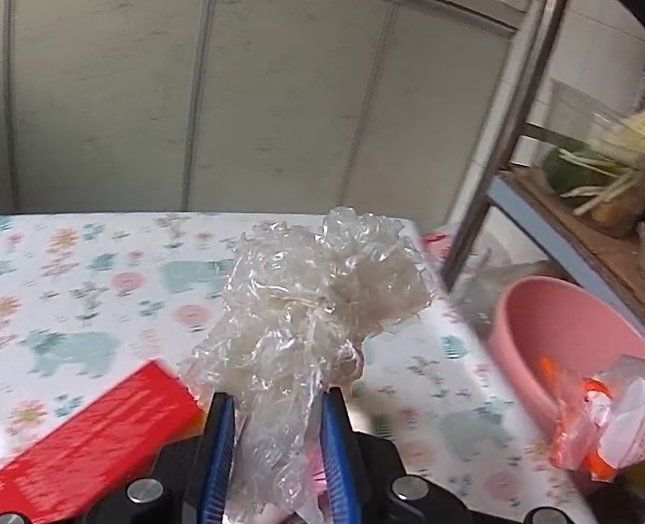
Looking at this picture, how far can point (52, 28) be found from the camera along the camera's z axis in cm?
68.4

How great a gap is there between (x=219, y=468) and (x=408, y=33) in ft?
3.49

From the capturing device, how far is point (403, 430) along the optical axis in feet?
0.90

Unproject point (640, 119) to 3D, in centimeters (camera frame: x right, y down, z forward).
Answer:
(44.3, -20.2, 50.3)

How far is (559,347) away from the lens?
485mm

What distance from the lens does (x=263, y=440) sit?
0.350 feet

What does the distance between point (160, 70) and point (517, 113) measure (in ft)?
2.18

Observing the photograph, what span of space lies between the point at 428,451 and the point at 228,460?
20.5 cm

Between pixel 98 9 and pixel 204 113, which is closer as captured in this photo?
pixel 98 9

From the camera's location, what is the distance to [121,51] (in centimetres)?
77.1

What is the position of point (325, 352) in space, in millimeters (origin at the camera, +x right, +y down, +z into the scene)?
(1, 23, 116)

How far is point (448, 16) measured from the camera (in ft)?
3.13

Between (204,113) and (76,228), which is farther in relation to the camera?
(204,113)

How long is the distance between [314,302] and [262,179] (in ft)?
3.20

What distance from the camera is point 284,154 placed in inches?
41.29

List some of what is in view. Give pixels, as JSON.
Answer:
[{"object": "crumpled clear plastic bag", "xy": [304, 321]}]

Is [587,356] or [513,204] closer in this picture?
[587,356]

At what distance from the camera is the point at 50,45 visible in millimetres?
701
